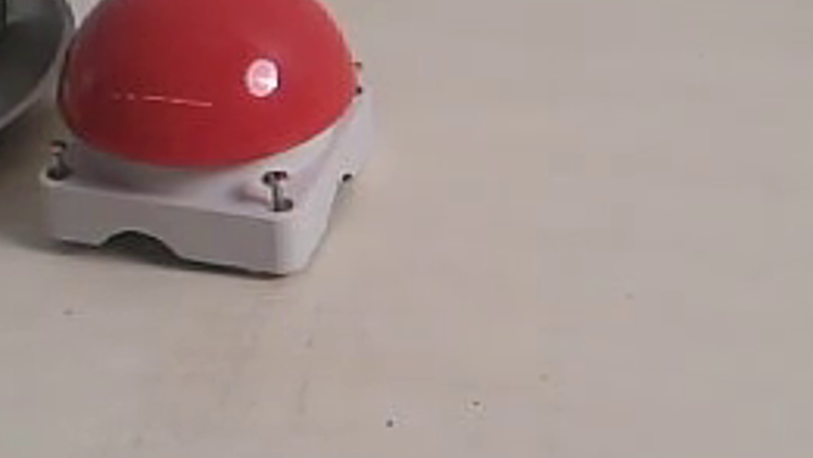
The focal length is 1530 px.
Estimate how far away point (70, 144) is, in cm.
46.4
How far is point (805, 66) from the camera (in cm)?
52.2
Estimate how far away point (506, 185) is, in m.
0.48
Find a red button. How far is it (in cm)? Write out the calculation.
Position in the image: (207, 63)
Edge pixels: (70, 62), (350, 62)
Apparent size = 350 − 70 = 280 px
Actual size ≈ 8.3 cm
Depth = focal length × actual size ÷ apparent size = 1530 × 8.3 ÷ 280 = 45.4 cm
